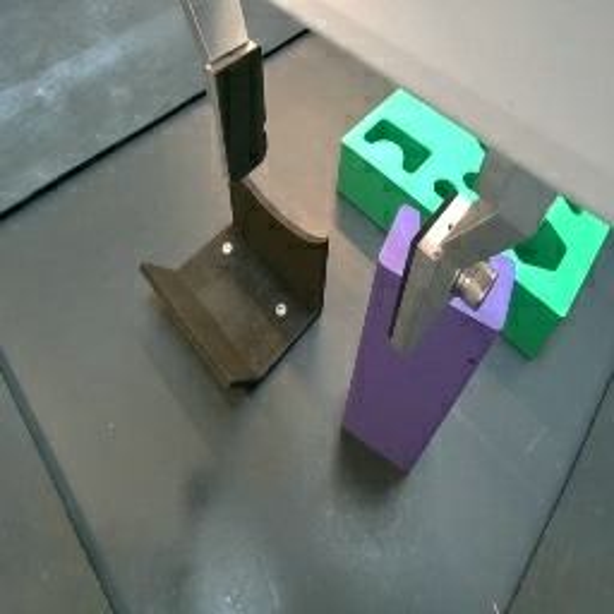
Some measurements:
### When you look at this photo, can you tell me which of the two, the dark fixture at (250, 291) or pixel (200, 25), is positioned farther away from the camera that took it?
the dark fixture at (250, 291)

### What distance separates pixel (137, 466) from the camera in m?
roughly 0.280 m

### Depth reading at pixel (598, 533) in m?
roughly 0.239 m

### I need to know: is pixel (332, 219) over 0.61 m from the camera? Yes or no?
no

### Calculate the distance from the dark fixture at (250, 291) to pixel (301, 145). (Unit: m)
roughly 0.177 m

